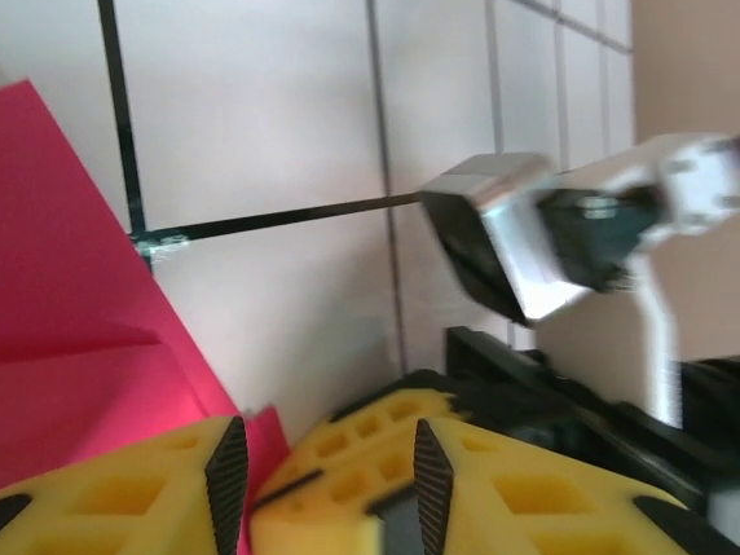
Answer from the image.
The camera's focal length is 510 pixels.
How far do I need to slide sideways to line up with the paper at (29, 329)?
Left by 6.1 centimeters.
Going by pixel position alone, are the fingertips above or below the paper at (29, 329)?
Below.
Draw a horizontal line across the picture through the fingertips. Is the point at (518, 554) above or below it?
Below.
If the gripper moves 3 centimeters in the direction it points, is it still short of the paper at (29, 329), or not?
No.
